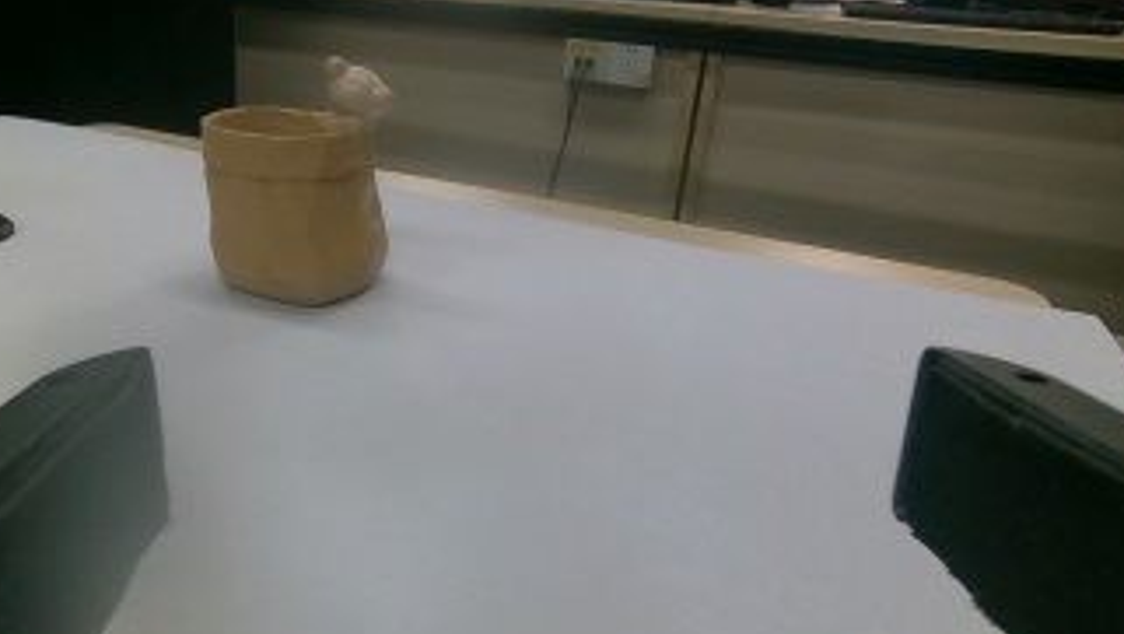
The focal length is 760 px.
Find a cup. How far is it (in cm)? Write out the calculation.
Pixel: (299, 243)
Edge pixels: (212, 211), (376, 197)
Apparent size = √((376 - 212)² + (211 - 197)²) = 165 px
Actual size ≈ 7.5 cm
Distance = focal length × actual size / apparent size = 760 × 7.5 / 165 = 34.5 cm
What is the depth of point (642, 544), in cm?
22.1
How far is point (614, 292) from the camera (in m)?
0.38
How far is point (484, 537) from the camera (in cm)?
22.0
